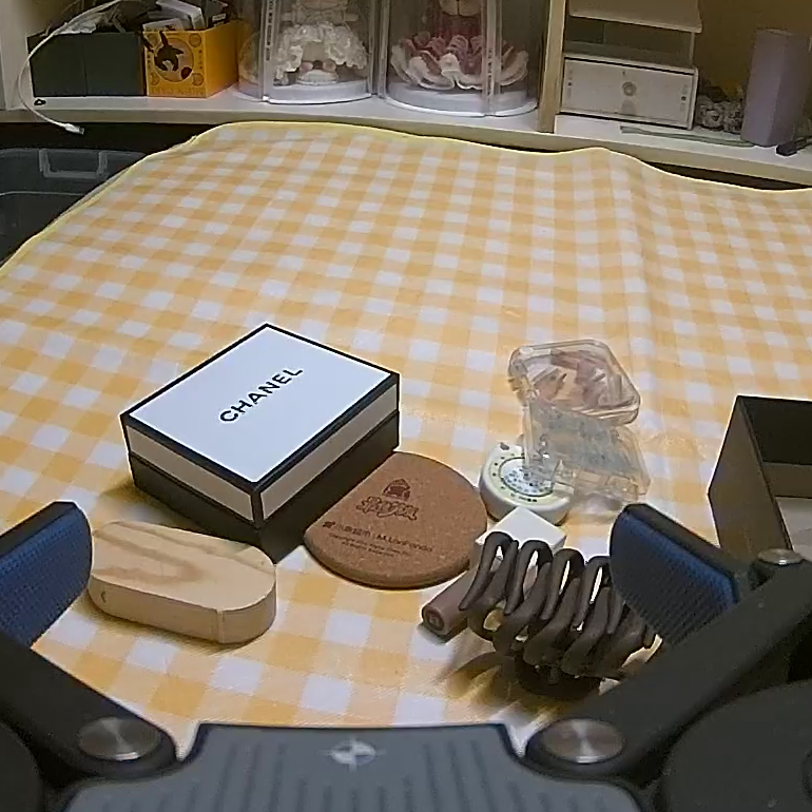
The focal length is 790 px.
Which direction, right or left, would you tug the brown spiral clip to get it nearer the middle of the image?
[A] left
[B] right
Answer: A
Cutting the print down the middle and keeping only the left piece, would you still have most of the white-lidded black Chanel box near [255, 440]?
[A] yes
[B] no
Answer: A
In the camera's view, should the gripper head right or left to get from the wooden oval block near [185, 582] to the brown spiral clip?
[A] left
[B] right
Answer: B
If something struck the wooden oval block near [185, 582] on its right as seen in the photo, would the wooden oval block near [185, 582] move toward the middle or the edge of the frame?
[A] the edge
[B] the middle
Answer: A
